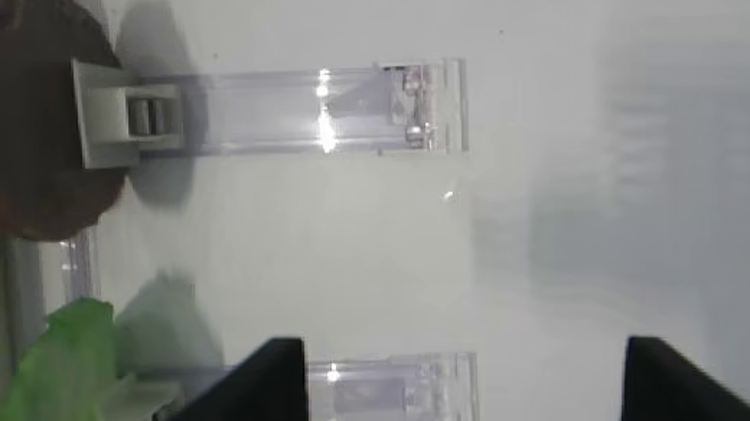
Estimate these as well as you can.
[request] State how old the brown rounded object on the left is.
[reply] The photo doesn't show how old the brown rounded object is.
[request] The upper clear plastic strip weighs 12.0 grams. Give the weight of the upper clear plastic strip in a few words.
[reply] 12.0 grams
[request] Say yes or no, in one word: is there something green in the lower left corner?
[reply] Yes
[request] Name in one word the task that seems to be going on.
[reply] Assembly
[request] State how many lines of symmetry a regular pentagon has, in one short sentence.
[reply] A regular pentagon has five lines of symmetry.
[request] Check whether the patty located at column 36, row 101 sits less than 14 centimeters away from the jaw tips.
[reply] no
